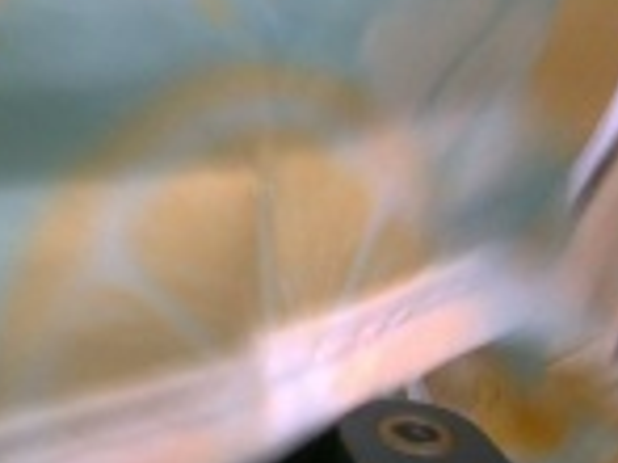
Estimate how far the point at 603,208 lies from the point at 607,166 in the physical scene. 24 millimetres.
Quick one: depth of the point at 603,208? 353 millimetres.
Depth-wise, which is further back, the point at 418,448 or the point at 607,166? The point at 607,166.
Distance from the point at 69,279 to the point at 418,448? 30 millimetres.
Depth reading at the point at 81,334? 69 millimetres.
